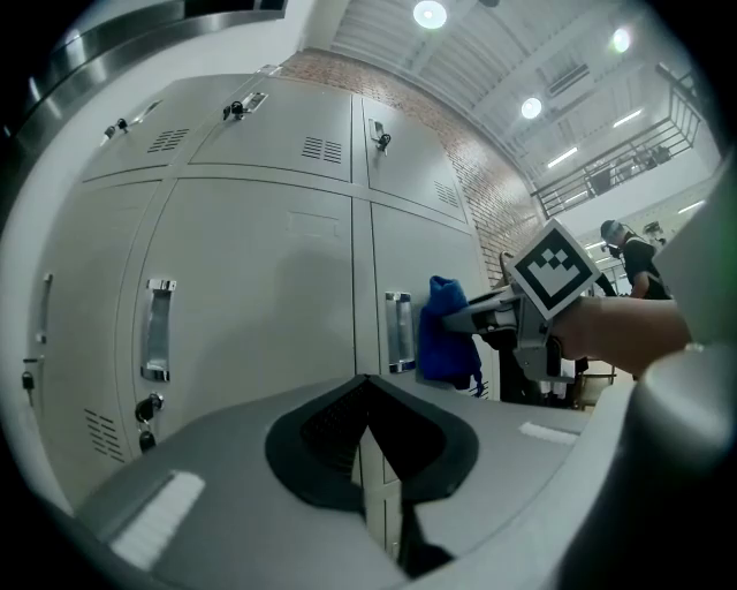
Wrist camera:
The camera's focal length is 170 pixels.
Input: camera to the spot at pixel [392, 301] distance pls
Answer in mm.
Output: I'd estimate 232mm.
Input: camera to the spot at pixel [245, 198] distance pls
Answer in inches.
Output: I'd estimate 7.0in.
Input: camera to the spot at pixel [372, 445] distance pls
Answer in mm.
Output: It's about 173mm away.
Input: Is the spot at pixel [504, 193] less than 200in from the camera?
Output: Yes.
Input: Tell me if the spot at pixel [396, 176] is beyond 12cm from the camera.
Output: Yes.
